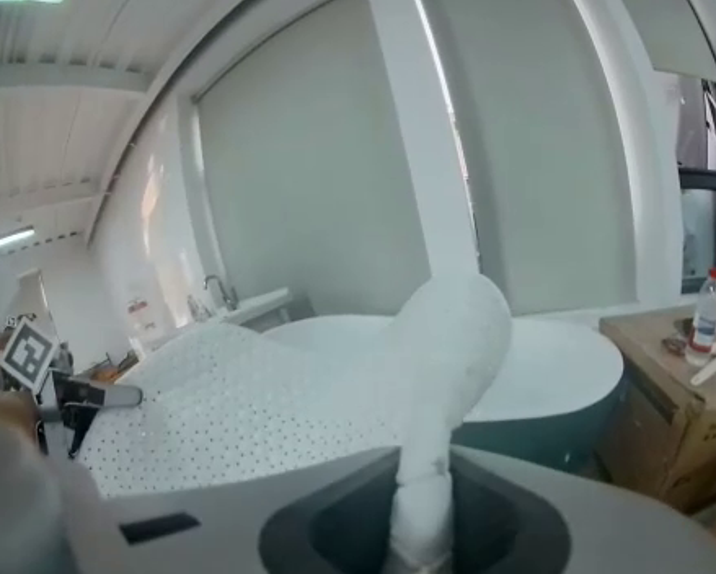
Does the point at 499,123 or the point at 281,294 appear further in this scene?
the point at 281,294

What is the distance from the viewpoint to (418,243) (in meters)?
1.20

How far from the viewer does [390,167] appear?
1.19m

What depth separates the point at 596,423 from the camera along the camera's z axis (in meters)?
0.34

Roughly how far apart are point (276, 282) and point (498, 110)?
1.61 m

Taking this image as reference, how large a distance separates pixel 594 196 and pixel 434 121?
79.8cm

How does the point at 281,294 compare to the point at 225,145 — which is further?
the point at 225,145

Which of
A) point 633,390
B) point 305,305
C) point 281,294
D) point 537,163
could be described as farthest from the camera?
point 305,305

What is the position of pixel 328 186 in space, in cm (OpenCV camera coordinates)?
(-17.3, -55.3, 137.2)

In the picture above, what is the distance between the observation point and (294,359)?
0.590ft

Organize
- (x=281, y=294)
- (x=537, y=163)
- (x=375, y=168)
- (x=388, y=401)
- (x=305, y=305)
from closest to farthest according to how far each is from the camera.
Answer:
1. (x=388, y=401)
2. (x=537, y=163)
3. (x=375, y=168)
4. (x=281, y=294)
5. (x=305, y=305)

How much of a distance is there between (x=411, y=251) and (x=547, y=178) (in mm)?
738

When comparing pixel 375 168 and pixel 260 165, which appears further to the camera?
pixel 260 165

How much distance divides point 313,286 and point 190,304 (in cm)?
102.3

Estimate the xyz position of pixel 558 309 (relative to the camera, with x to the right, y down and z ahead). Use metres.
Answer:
(0.973, 0.081, 0.953)

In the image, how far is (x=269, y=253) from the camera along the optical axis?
1674 mm

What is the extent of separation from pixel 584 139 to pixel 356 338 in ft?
4.68

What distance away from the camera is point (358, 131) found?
1231mm

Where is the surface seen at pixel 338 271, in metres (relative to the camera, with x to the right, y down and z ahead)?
(-0.113, -0.089, 1.450)

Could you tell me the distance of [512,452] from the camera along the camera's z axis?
0.40m

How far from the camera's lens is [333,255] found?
1.44 m

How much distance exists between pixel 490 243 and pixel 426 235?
0.32m

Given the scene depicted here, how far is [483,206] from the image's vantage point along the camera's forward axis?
1.05m
